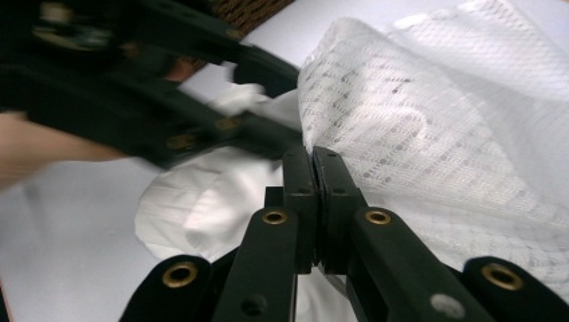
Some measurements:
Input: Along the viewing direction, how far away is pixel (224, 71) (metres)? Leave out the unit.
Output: 0.29
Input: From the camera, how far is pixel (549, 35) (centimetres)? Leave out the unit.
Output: 25
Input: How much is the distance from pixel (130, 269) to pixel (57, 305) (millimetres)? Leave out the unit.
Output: 57
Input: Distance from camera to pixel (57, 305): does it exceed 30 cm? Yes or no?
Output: no
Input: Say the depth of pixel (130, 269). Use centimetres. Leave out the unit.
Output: 21
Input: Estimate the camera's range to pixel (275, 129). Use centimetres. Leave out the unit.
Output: 13
